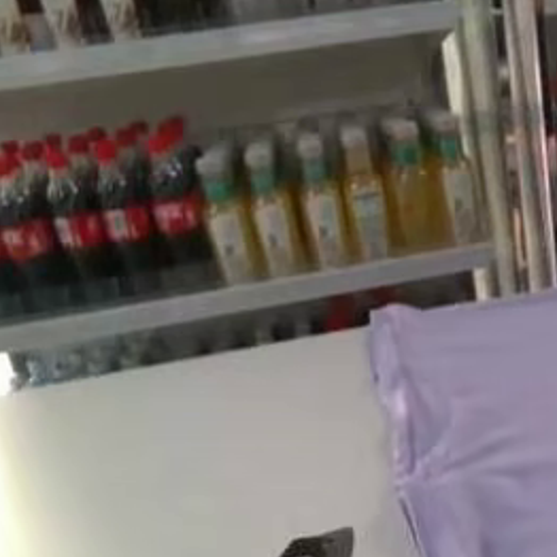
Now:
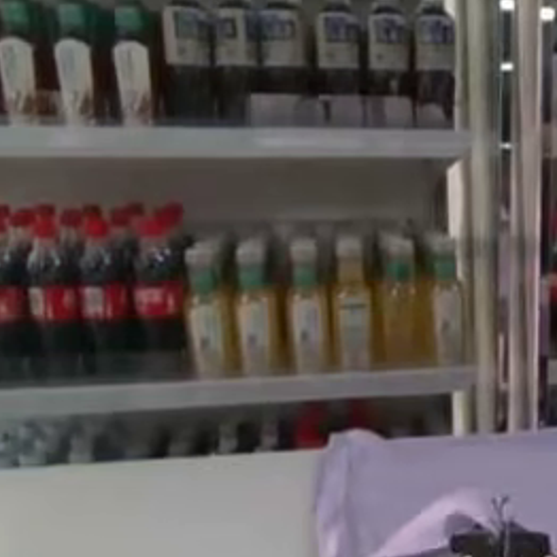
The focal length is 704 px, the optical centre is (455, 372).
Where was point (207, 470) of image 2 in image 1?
[258, 359]
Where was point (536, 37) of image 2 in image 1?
out of view
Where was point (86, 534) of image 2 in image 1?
[164, 423]
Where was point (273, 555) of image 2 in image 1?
[330, 420]
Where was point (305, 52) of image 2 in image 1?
out of view
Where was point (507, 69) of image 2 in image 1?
out of view
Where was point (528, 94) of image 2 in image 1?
out of view
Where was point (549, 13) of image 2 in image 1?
out of view
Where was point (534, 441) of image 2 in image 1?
out of view
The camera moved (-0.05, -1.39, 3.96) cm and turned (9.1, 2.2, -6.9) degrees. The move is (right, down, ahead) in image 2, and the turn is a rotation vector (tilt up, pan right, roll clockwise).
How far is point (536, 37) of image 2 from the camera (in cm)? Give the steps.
Match in image 1: out of view, so can't triangulate
Estimated depth ≈ 90.4 cm
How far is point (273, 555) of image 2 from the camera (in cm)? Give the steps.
Match in image 1: (330, 420)
Lens distortion: small
Without the rotation = (330, 420) rotated by (-9.1, -2.2, 6.9) degrees = (287, 517)
Parallax in y = 517 − 555 = -38 px
Pixels from centre = 517 − 372 = 145 px
Depth = (focal length × move down − pixels from centre × move ahead) / parallax = (704 × (-1.39) − 145 × 3.96) / (-38) = (-978.56 − 574.2) / (-38) = -1552.76 / (-38) = 40.9 cm
